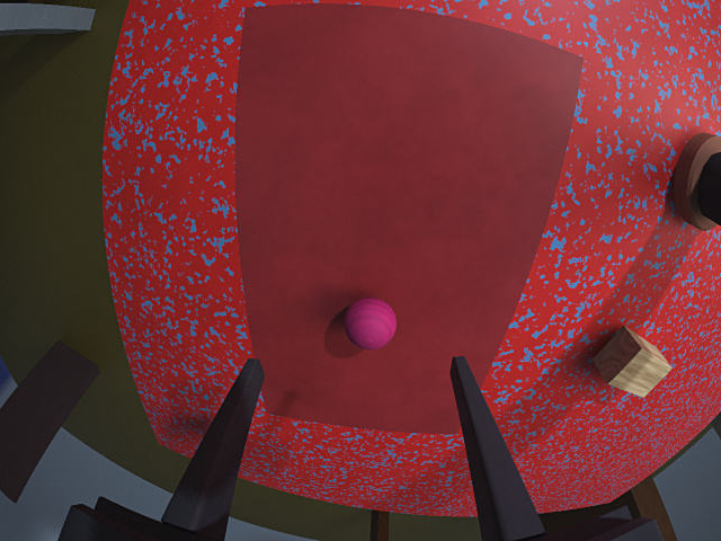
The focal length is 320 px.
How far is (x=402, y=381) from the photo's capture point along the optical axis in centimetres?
29.5

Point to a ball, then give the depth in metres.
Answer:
(370, 322), 0.218 metres

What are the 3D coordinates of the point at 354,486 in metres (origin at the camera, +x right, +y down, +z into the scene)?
(-0.017, 0.347, 0.433)

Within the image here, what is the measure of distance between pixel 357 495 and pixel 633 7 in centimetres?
70.5

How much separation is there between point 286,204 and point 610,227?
253mm

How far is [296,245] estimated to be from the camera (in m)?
0.23

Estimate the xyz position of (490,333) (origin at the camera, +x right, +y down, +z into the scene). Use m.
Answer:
(0.113, 0.055, 0.257)

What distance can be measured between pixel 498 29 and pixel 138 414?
9.375 ft

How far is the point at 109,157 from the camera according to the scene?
0.689 ft

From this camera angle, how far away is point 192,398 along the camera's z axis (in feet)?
1.17

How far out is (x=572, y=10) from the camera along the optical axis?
0.13m

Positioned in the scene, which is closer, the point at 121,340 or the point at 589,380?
the point at 589,380

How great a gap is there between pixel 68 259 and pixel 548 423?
6.897 ft

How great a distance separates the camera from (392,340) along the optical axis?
0.887ft

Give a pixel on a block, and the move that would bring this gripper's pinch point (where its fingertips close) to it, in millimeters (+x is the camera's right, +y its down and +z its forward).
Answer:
[631,363], offset (260, 58, 114)

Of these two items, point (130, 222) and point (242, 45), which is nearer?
point (242, 45)

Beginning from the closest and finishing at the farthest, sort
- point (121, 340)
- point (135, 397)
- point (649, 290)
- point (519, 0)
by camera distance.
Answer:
1. point (519, 0)
2. point (649, 290)
3. point (121, 340)
4. point (135, 397)

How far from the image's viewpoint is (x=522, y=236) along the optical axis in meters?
0.21

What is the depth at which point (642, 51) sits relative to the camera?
0.13 m
